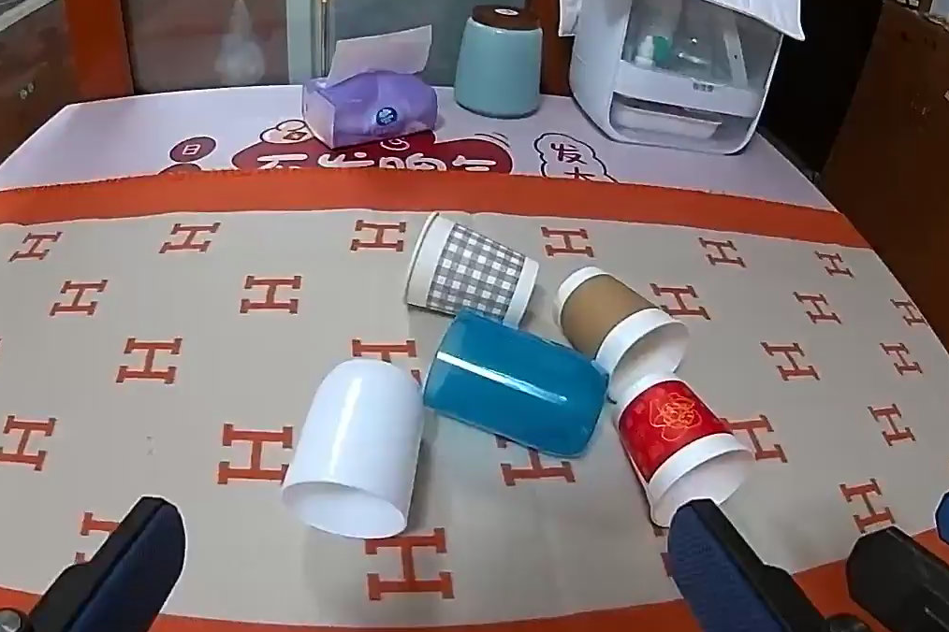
Query: width check, the blue plastic cup near (503, 380) vs 5 cm: is it wider
[A] No
[B] Yes
Result: [B]
Query: What distance separates the red paper cup near (684, 452) from the camera?
[A] 28.8 cm
[B] 10.3 cm
[C] 17.2 cm
[D] 6.1 cm
Result: [A]
Query: In the real world, how long is the blue plastic cup near (503, 380)?
[A] 10.1 cm
[B] 21.6 cm
[C] 4.7 cm
Result: [A]
